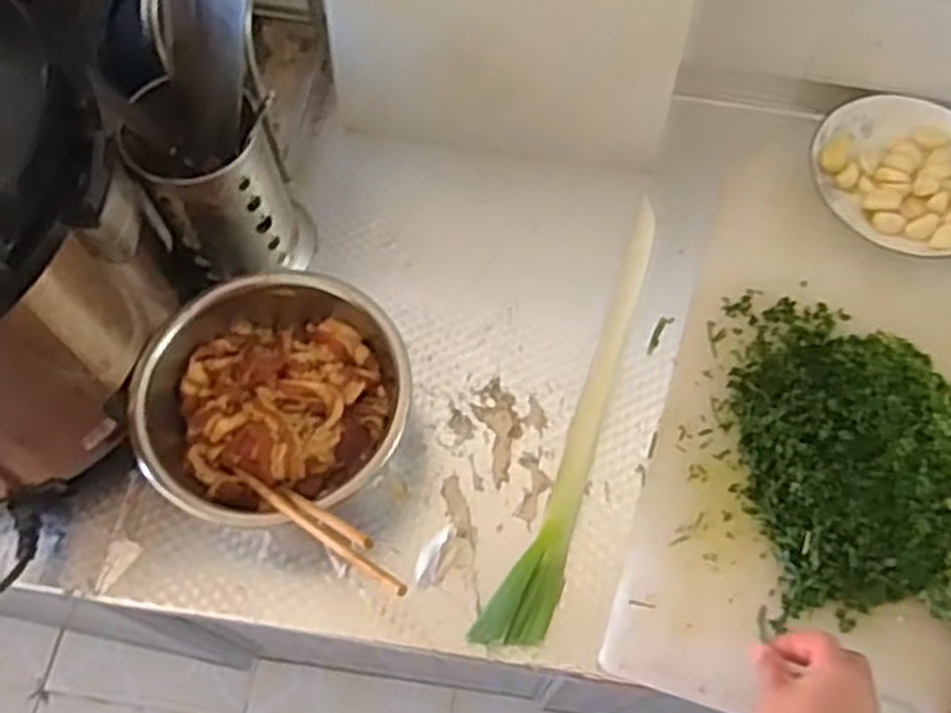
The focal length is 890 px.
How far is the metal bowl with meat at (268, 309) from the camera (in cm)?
66.7
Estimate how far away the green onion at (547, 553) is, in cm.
71.5
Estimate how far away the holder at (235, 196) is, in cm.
70.5
